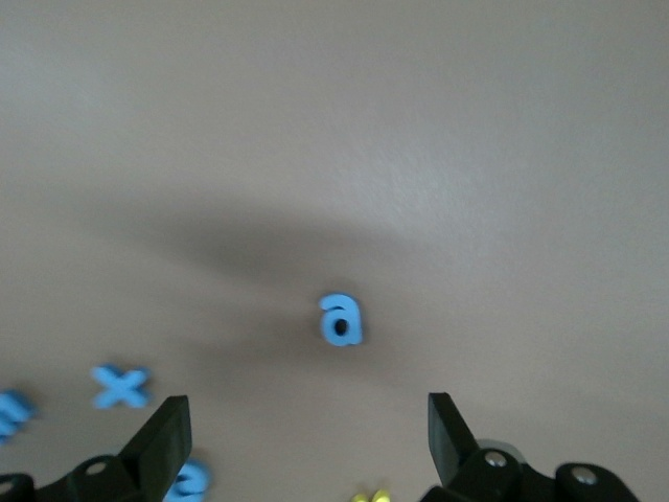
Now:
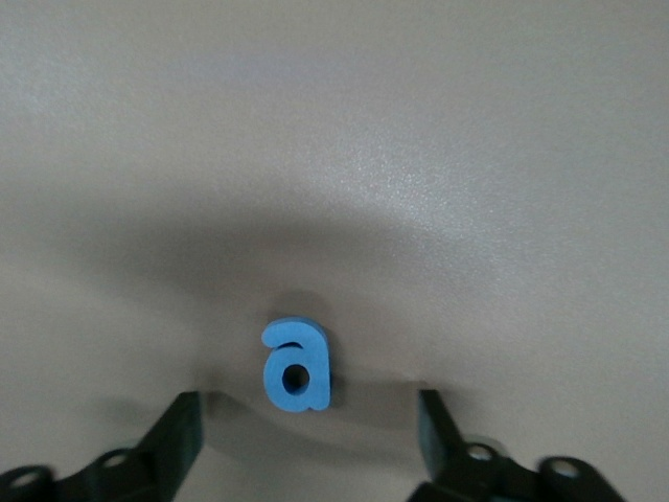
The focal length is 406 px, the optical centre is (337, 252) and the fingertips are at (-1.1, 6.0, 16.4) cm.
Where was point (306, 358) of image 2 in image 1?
[347, 316]
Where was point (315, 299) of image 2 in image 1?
[349, 281]
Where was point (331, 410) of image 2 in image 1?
[362, 344]
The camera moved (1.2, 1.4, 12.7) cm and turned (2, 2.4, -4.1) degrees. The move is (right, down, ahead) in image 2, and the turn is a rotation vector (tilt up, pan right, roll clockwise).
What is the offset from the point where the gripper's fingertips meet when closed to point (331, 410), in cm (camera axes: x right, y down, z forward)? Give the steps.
Same point in image 1: (362, 344)
Lens distortion: small
With the camera's turn undone = (362, 344) rotated by (-2, -2.4, 4.1) degrees = (338, 360)
Shift in y = 360 − 410 = -50 px
Pixels from centre = 360 − 252 = 108 px
Depth = (focal length × move down − pixels from centre × move ahead) / shift = (406 × 1.4 − 108 × 12.7) / (-50) = (568.4 − 1371.6) / (-50) = -803.2 / (-50) = 16.1 cm
Right of the camera = (x − centre x) × depth / focal length = (331 − 337) × 16.1 / 406 = -0.2 cm
Down from the camera = (y − centre y) × depth / focal length = (410 − 252) × 16.1 / 406 = 6.3 cm
Offset = (right, down, depth) − fingertips = (-0.2, 6.3, 16.1) − (-1.1, 6.0, 16.4) = (0.9, 0.3, -0.3) cm
Is that point where the fingertips would close? yes
